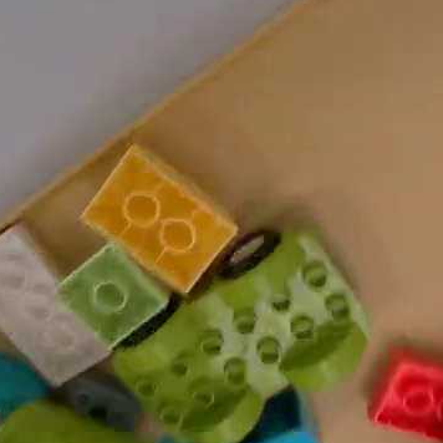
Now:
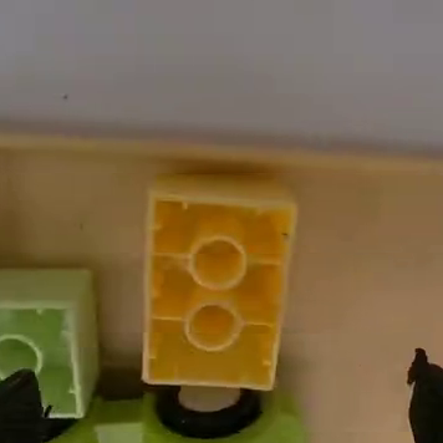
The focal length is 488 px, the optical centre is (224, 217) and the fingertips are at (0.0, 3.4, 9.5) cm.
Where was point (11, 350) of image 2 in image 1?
[107, 292]
